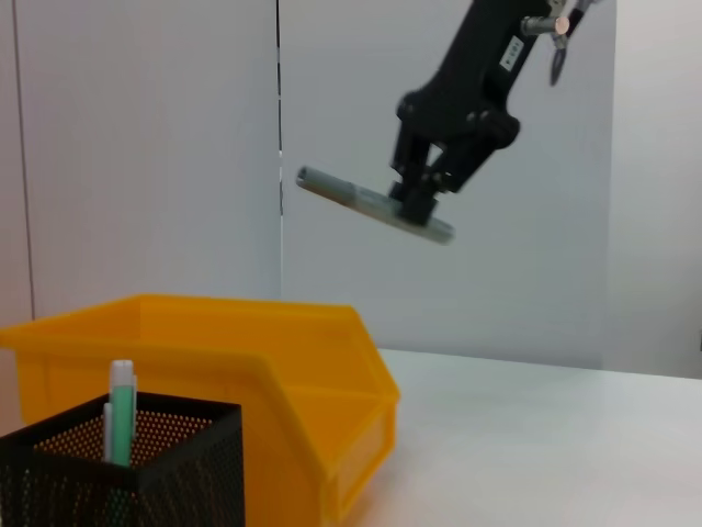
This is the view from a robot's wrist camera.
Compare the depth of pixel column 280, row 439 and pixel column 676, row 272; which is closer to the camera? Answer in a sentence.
Of pixel column 280, row 439 and pixel column 676, row 272, the camera is closer to pixel column 280, row 439.
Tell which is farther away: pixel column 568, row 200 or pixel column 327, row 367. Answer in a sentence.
As for pixel column 568, row 200 and pixel column 327, row 367, the farther away is pixel column 568, row 200.
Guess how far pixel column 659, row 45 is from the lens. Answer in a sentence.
Pixel column 659, row 45 appears at a camera distance of 2.14 metres.
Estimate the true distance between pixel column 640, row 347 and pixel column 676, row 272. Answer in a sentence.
The real-world distance between pixel column 640, row 347 and pixel column 676, row 272 is approximately 0.27 metres.
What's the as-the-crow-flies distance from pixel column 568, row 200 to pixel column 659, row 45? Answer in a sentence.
The distance from pixel column 568, row 200 to pixel column 659, row 45 is 1.70 metres.
